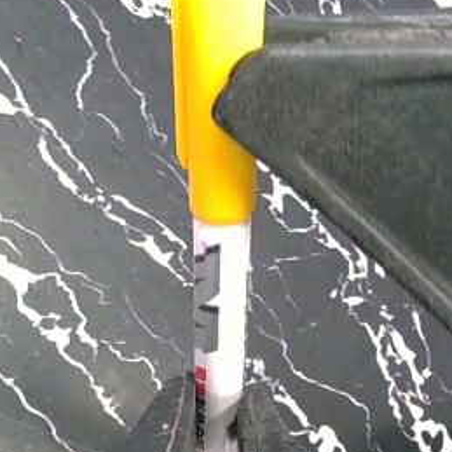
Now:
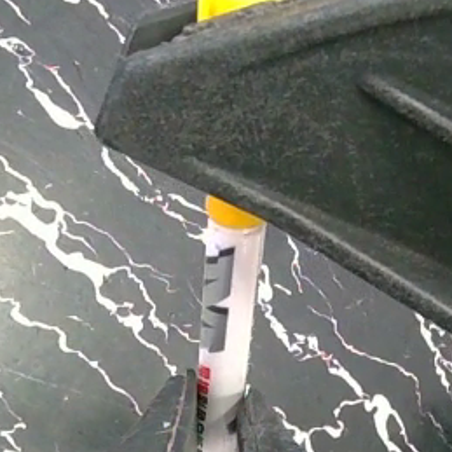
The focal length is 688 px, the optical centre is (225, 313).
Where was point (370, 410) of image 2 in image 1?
[315, 442]
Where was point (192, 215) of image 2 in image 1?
[136, 220]
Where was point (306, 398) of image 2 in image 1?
hidden
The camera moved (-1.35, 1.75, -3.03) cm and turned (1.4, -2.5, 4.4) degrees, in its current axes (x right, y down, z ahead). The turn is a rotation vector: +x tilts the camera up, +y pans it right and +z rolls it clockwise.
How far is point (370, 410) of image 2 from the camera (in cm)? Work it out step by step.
In image 1: (315, 442)
Lens distortion: small
With the camera's turn undone = (315, 442) rotated by (-1.4, 2.5, -4.4) degrees = (357, 452)
Disparity in y = 452 - 410 = 42 px
Pixels from centre = 452 - 313 = 139 px
Depth = (focal length · move down - pixels from centre · move ahead) / disparity = (688 · 1.75 - 139 · (-3.03)) / 42 = (1204 - (-421.17)) / 42 = 1625.17 / 42 = 38.7 cm
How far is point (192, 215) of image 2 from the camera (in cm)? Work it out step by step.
In image 1: (136, 220)
Lens distortion: small
With the camera's turn undone = (136, 220) rotated by (-1.4, 2.5, -4.4) degrees = (160, 243)
Disparity in x = 160 - 192 = -32 px
Pixels from centre = 160 - 225 = -65 px
Depth = (focal length · move right - pixels from centre · move ahead) / disparity = (688 · (-1.35) - (-65) · (-3.03)) / (-32) = (-928.8 - 196.95) / (-32) = -1125.75 / (-32) = 35.2 cm
